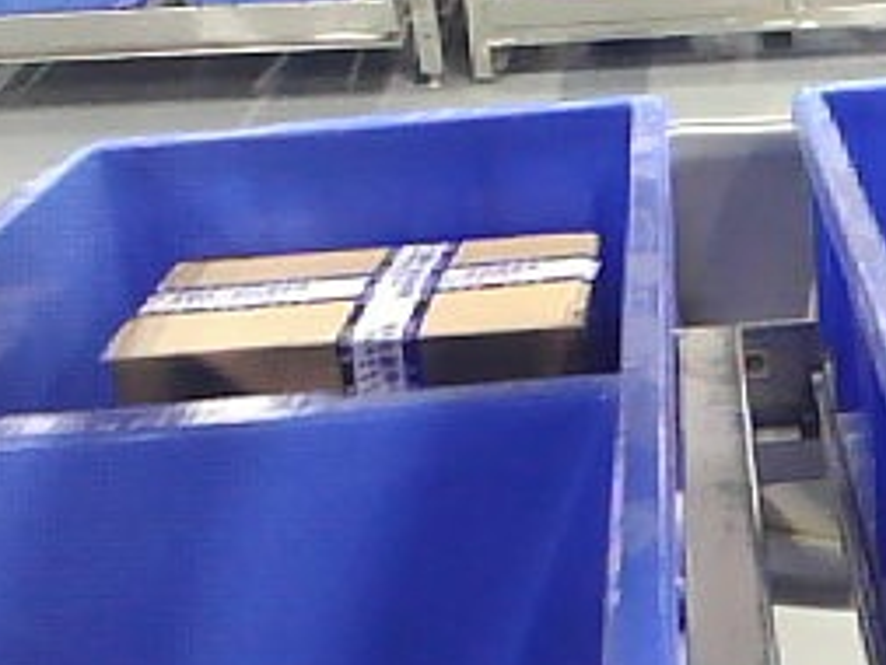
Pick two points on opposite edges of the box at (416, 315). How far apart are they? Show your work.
True span ≈ 23.5 cm
Endpoints: (112, 340), (590, 302)
Apparent span = sqrt((590 - 112)^2 + (340 - 302)^2) = 480 px
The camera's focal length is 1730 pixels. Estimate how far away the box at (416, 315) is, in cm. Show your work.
Depth = focal length * true span / apparent span = 1730 * 23.5 / 480 = 84.7 cm
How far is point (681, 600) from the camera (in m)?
0.46
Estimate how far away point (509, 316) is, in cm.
80.1
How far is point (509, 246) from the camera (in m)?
0.90
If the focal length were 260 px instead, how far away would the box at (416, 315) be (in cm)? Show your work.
Depth = focal length * true span / apparent span = 260 * 23.5 / 480 = 12.7 cm
